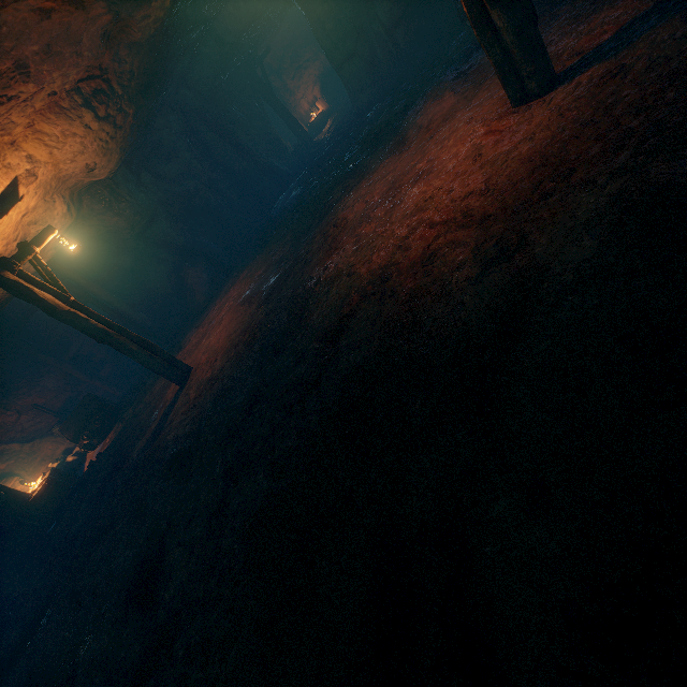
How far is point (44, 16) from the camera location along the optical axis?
5.03 meters

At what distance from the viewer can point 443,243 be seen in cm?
409

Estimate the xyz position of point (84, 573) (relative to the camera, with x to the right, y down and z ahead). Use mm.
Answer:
(-4245, 3771, 5625)

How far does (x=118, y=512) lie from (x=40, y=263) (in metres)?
5.50

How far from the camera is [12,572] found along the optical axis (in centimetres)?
966

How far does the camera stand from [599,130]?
3.31 m

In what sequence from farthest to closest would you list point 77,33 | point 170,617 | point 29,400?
point 29,400 → point 77,33 → point 170,617

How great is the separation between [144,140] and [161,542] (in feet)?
41.1

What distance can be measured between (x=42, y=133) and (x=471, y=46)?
9792 millimetres

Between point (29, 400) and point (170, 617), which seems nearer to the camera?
point (170, 617)

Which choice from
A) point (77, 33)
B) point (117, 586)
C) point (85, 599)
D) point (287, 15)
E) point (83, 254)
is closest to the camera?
point (117, 586)

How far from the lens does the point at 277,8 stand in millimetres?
12914

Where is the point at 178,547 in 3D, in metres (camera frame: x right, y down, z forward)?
(-2.06, 2.56, 4.30)

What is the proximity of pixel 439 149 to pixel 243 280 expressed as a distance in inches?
274

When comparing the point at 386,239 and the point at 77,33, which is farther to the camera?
the point at 77,33

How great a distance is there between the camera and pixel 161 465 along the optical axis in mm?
6164

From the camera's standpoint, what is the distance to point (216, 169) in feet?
49.6

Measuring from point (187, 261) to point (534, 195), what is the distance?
1298cm

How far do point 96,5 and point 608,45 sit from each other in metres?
7.51

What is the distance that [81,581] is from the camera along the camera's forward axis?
555 cm

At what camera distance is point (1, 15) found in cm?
450

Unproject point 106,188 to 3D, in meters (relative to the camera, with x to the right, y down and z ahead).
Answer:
(-7.64, -5.01, 11.09)
